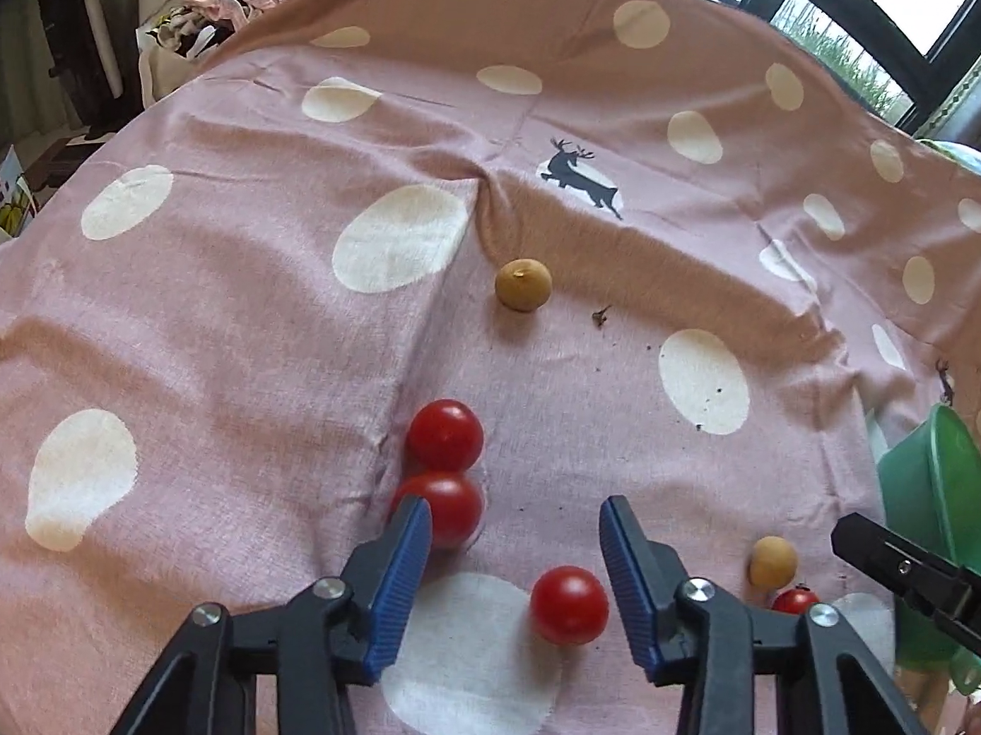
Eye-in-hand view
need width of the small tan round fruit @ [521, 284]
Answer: 2.8 cm
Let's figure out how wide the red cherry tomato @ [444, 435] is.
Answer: 2.7 cm
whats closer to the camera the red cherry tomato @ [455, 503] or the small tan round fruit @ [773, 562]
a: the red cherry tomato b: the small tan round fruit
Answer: a
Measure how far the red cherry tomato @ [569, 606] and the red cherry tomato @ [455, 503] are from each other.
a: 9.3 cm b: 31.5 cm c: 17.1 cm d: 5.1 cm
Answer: d
